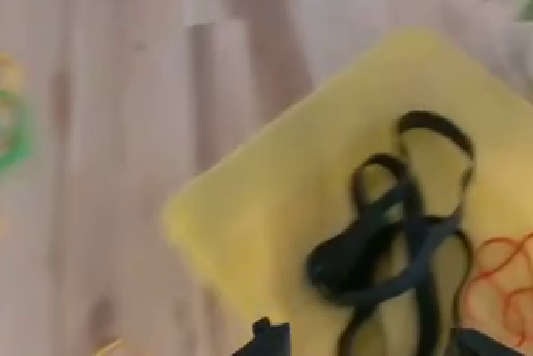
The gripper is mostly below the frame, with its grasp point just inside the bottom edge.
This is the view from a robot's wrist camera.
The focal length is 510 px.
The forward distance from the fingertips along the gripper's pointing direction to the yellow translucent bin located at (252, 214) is 21.9 cm.
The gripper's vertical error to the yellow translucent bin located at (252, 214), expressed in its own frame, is 3.5 cm down.
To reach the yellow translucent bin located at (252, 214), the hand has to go left.
